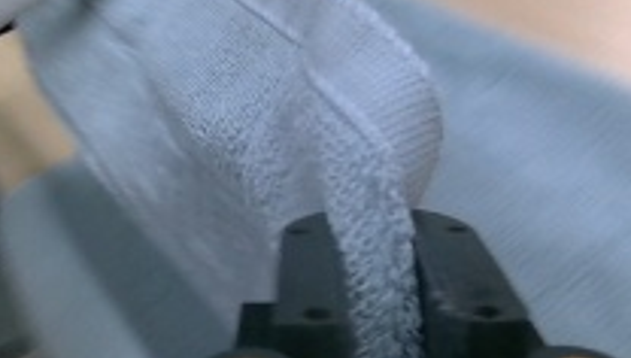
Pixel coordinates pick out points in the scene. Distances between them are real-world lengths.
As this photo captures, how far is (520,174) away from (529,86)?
76 mm

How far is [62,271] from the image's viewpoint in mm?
332

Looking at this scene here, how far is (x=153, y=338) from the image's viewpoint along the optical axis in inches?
11.46

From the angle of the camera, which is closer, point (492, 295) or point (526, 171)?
point (492, 295)

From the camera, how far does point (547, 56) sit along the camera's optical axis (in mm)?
405

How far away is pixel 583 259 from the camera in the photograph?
0.938 ft

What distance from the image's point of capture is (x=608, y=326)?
0.258 metres

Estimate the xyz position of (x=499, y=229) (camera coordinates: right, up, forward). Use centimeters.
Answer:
(8.6, -2.4, 30.9)

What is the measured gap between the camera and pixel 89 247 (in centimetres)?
34.2

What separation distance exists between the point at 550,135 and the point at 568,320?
0.121 m

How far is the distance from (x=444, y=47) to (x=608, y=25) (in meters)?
0.101

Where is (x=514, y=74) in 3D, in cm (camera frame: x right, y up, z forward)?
(11.8, 6.2, 39.8)

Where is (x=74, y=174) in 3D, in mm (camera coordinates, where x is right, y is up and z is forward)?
(-142, 2, 389)

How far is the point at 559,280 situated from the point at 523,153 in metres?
0.087

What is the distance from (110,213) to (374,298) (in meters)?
0.292

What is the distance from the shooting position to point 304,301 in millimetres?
79

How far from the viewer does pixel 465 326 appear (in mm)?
72

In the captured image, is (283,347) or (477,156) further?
(477,156)

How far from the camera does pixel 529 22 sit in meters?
0.438

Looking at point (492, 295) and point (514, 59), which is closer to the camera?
point (492, 295)
